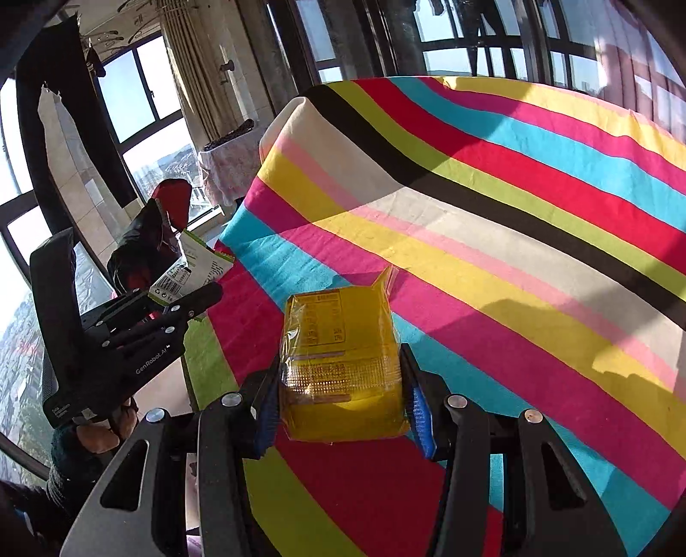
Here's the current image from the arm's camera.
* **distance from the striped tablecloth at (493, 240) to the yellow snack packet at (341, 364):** 22.5 cm
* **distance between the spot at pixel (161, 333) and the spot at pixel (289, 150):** 27.4 cm
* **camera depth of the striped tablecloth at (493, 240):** 24.1 cm
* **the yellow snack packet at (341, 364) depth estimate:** 9.7 cm
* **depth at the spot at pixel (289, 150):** 31.0 cm
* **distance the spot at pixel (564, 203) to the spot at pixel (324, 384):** 35.7 cm
